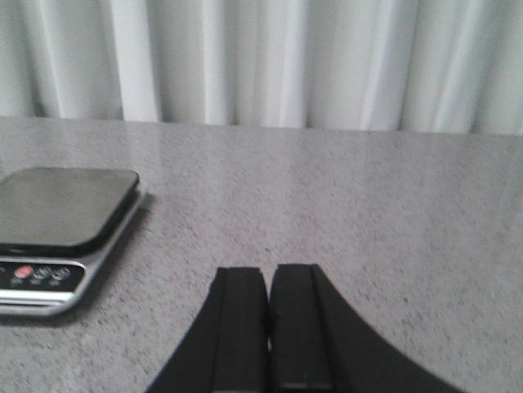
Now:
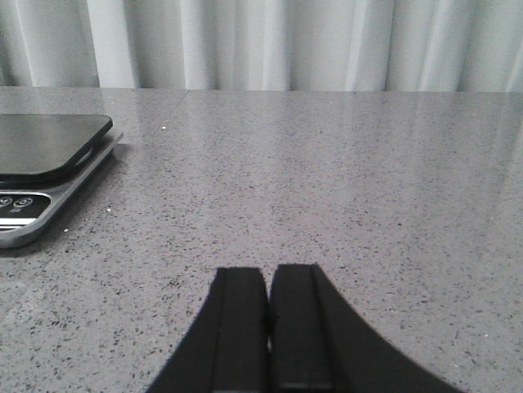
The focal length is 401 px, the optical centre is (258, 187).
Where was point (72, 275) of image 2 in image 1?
[105, 350]
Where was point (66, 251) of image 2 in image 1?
[99, 323]
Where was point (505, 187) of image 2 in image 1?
[509, 258]
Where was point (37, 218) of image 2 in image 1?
[74, 292]
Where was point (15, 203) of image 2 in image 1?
[53, 274]
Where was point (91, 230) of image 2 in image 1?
[121, 298]
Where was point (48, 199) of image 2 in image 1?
[83, 269]
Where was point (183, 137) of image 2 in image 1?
[203, 185]
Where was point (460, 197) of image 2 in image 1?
[465, 269]
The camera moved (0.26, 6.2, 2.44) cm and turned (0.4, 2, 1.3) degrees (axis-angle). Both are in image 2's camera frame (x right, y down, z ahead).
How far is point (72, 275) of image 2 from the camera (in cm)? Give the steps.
In image 1: (105, 350)
Lens distortion: small
Corrected for the turn = (105, 350) rotated by (-0.4, -2, -1.3) degrees = (92, 359)
Shift in y = 359 - 275 = 84 px
Pixels from centre = 359 - 187 = 172 px
Depth = (focal length * move down - pixels from centre * move ahead) / shift = (401 * 6.2 - 172 * 2.44) / 84 = (2486.2 - 419.68) / 84 = 2066.52 / 84 = 24.6 cm
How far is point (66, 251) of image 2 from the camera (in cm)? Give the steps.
In image 1: (99, 323)
Lens distortion: small
Corrected for the turn = (99, 323) rotated by (-0.4, -2, -1.3) degrees = (85, 332)
Shift in y = 332 - 251 = 81 px
Pixels from centre = 332 - 187 = 145 px
Depth = (focal length * move down - pixels from centre * move ahead) / shift = (401 * 6.2 - 145 * 2.44) / 81 = (2486.2 - 353.8) / 81 = 2132.4 / 81 = 26.3 cm
